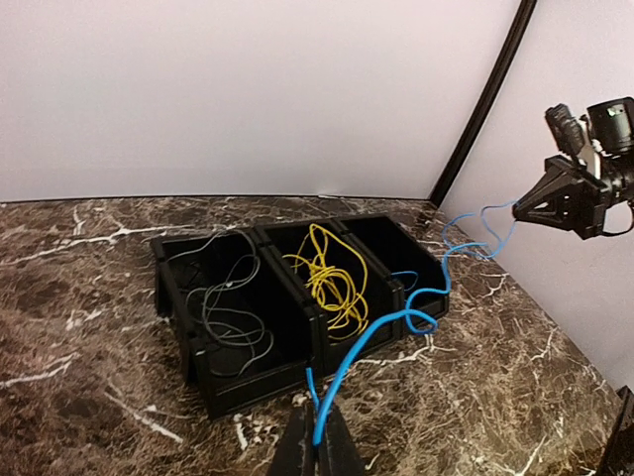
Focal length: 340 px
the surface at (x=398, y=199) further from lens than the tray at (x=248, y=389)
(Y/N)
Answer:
Y
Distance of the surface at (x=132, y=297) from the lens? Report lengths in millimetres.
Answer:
approx. 345 millimetres
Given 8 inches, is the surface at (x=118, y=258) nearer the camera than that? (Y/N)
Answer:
N
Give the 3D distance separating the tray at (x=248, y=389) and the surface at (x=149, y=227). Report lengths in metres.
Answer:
approx. 0.29 metres
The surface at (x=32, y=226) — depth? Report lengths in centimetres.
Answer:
approx. 36 centimetres
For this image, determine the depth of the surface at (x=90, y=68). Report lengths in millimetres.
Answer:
approx. 364 millimetres
